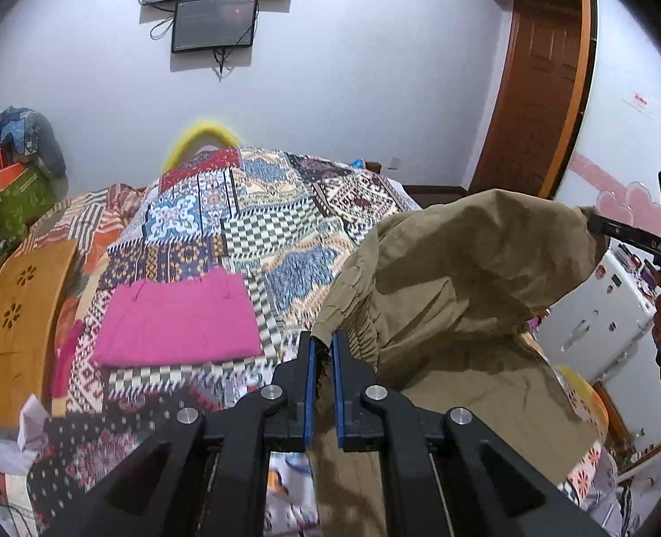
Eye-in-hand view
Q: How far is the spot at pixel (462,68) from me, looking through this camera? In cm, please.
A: About 144cm from the camera.
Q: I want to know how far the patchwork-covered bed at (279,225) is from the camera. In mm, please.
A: The depth is 557mm.
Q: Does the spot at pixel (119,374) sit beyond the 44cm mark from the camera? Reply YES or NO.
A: NO
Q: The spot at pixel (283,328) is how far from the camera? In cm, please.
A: Roughly 36cm from the viewpoint.
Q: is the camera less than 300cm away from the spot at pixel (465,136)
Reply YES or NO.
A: YES
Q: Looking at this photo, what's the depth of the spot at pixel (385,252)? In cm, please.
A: About 20cm.
